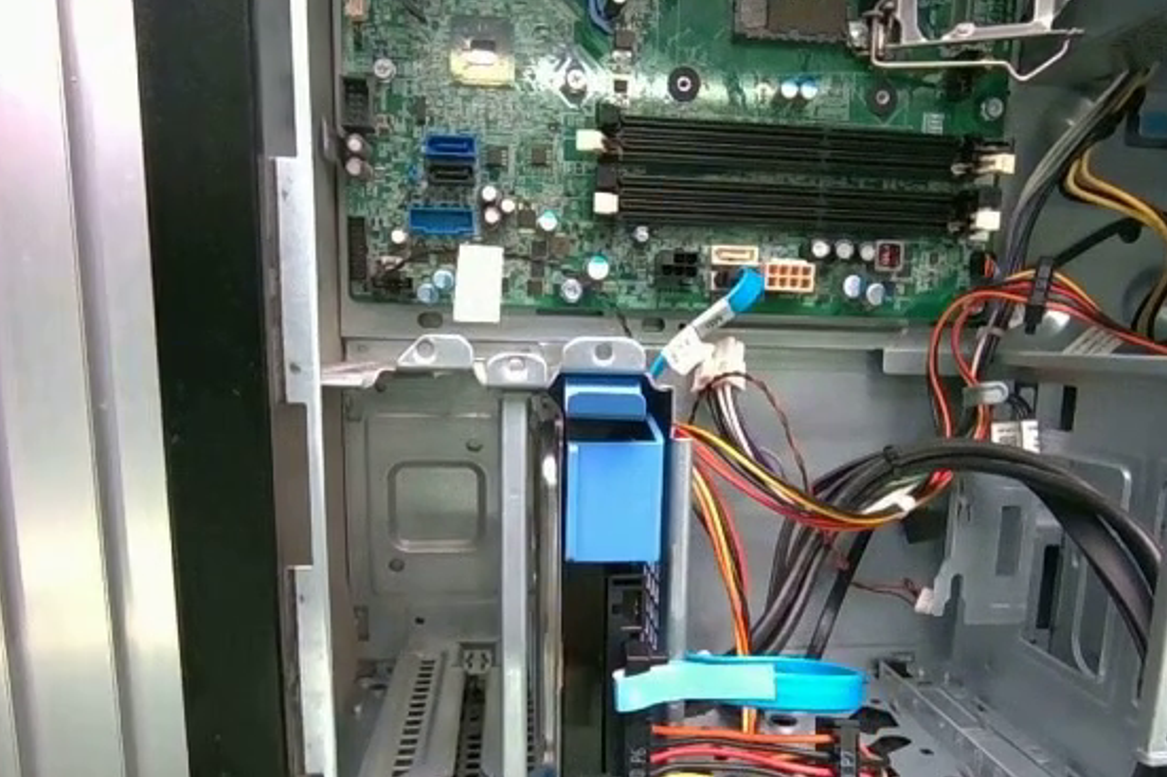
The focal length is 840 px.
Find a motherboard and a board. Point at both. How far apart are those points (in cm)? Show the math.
Motherboard: at (638, 136), depth ≈ 29.6 cm
Board: at (411, 83), depth ≈ 29.1 cm
Offset across the image ≈ 8.1 cm
Depth offset = 29.6 - 29.1 = 0.5 cm
Straight-line distance = √(offset across the image² + depth offset²) = √(8.1² + 0.5²) = 8.1 cm
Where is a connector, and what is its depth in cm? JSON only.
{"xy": [784, 274], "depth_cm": 31.0}
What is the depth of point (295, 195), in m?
0.15
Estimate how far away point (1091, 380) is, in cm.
27.4
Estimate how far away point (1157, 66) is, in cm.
30.5
